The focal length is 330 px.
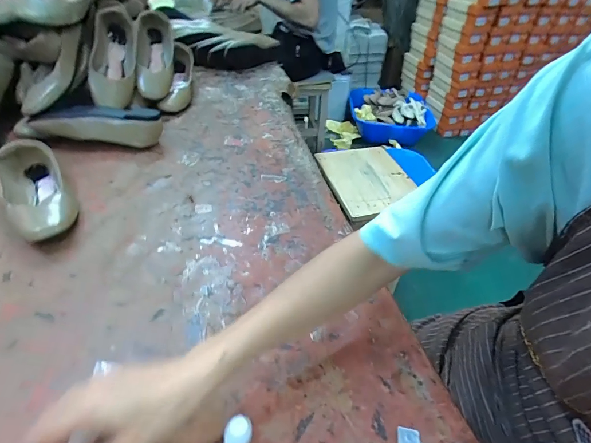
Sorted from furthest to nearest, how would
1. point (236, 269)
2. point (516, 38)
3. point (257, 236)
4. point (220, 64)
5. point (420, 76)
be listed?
1. point (420, 76)
2. point (516, 38)
3. point (220, 64)
4. point (257, 236)
5. point (236, 269)

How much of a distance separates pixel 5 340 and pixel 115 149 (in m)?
0.417

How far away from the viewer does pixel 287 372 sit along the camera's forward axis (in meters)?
0.364

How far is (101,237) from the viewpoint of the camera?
508 mm

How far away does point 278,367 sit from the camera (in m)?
0.367

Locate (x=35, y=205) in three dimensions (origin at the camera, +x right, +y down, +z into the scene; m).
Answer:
(-0.411, -0.026, 0.528)

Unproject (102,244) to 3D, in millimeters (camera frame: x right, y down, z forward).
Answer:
(-288, 34, 497)

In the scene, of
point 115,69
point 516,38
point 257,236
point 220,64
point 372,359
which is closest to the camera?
point 372,359

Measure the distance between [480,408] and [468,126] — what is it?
2.222 meters

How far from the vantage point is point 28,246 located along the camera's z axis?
476 mm

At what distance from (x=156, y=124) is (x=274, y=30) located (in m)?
1.151

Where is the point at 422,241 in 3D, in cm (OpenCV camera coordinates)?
(11.6, 1.9, 30.1)

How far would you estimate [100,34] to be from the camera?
0.765 metres

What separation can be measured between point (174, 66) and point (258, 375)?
34.11 inches

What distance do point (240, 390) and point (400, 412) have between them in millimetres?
165

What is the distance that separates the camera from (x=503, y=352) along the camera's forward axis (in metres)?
0.376

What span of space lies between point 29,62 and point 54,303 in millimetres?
606

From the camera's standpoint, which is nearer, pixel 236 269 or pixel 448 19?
pixel 236 269

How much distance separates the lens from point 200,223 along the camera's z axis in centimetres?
53.7

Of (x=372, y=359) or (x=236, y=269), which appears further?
(x=236, y=269)

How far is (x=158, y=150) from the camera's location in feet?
2.291

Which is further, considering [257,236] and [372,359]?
[257,236]

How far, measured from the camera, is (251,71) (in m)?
1.022
